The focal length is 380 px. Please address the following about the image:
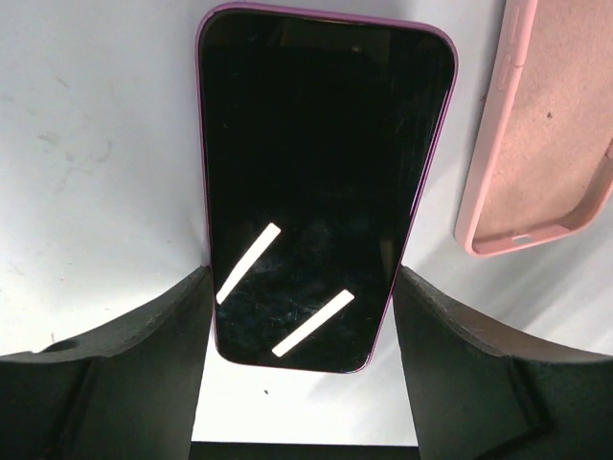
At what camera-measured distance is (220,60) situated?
10.0 cm

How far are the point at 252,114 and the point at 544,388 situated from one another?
9.3cm

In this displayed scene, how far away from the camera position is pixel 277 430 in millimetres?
245

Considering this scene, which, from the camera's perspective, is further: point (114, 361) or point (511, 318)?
point (511, 318)

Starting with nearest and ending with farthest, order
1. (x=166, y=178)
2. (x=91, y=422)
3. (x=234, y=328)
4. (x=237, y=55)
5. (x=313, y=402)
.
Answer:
1. (x=91, y=422)
2. (x=237, y=55)
3. (x=166, y=178)
4. (x=234, y=328)
5. (x=313, y=402)

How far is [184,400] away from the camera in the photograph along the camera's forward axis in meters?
0.109

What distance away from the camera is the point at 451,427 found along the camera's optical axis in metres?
0.090

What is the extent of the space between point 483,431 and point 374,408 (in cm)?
21.1

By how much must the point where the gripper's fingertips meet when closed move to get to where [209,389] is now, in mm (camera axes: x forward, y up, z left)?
(47, -65, 51)

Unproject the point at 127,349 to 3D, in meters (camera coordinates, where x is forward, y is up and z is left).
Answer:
(0.075, -0.023, 0.037)

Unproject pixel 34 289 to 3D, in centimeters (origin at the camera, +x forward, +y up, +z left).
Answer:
(13.3, -2.0, 9.9)

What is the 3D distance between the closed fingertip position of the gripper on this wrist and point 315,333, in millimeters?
29

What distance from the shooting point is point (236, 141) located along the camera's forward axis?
112 millimetres

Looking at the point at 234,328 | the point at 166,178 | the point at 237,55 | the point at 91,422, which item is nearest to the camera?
the point at 91,422

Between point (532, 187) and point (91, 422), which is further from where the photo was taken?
point (532, 187)

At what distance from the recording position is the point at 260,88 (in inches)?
4.09

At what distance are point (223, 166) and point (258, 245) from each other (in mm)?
32

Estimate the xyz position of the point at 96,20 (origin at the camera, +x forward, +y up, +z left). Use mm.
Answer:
(94, 54, 54)

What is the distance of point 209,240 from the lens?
0.445ft

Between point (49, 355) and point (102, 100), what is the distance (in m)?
0.072

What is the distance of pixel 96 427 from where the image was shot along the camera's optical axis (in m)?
0.066

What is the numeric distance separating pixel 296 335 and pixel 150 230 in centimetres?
7.4

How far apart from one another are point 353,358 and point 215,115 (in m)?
0.120

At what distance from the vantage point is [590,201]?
0.187 meters

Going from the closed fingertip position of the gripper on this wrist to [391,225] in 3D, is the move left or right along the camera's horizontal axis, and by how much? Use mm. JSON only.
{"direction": "right", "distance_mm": 30}

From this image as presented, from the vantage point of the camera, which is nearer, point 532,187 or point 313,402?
point 532,187

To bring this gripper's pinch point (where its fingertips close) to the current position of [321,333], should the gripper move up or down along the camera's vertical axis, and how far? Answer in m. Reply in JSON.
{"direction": "down", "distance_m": 0.026}
